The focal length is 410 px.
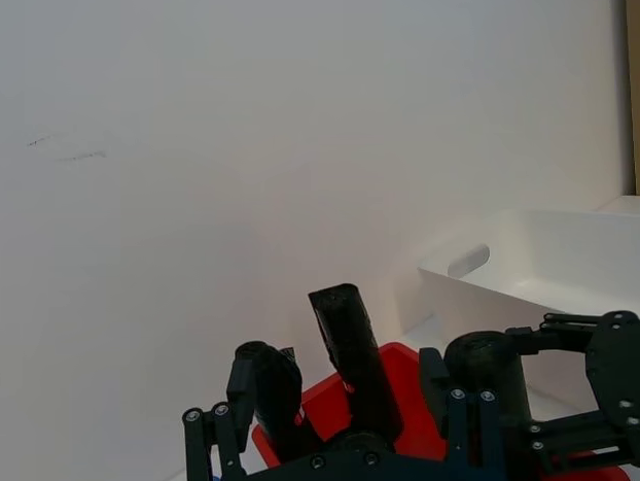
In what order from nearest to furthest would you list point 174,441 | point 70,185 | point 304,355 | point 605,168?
point 70,185
point 174,441
point 304,355
point 605,168

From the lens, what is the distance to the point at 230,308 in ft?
1.492

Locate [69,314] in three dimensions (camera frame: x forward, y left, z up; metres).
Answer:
(0.384, 0.238, -0.070)

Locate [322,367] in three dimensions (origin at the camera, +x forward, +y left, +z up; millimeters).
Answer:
(521, -3, -162)

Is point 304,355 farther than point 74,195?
Yes

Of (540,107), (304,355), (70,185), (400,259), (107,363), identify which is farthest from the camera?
(540,107)

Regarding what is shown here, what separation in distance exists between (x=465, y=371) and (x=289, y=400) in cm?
16.1

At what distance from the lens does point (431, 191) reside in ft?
1.838

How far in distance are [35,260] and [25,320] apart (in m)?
0.057

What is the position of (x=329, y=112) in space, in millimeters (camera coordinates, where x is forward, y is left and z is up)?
(477, -12, 151)

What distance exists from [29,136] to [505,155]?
23.71 inches

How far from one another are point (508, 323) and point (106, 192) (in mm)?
409

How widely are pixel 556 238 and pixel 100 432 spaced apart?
0.579m

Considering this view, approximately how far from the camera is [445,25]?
1.743 ft

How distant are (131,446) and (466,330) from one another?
38.4cm

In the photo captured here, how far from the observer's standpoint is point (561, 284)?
21.39 inches

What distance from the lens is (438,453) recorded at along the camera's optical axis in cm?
38.0

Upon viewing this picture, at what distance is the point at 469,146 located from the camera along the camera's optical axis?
0.581 meters

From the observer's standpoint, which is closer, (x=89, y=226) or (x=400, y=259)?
(x=89, y=226)

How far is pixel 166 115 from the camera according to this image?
0.400 m

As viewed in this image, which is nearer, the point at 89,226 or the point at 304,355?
the point at 89,226

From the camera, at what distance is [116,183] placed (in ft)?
1.275

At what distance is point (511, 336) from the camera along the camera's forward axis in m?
0.253
